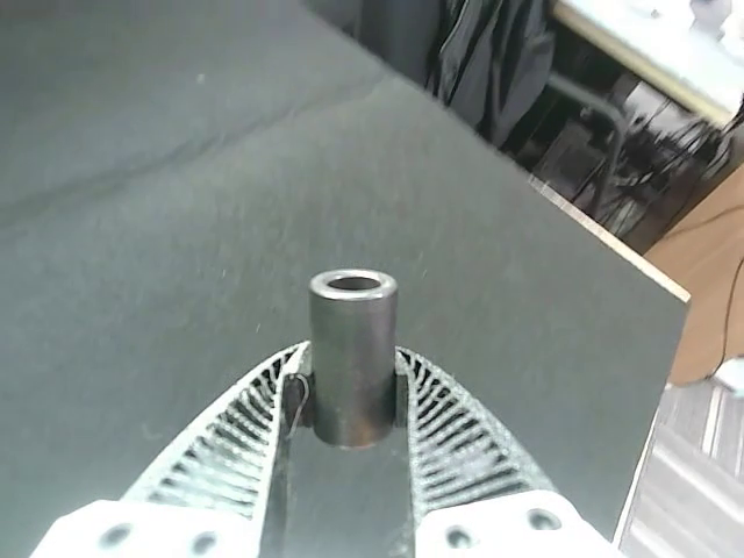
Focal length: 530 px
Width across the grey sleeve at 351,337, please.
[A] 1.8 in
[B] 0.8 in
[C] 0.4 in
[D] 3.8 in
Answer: B
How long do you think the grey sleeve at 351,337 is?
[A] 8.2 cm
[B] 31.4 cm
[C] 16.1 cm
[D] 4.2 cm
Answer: D
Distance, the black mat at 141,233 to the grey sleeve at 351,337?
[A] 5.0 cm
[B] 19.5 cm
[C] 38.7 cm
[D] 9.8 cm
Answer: B
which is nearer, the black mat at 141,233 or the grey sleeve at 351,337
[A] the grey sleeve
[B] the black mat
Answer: A
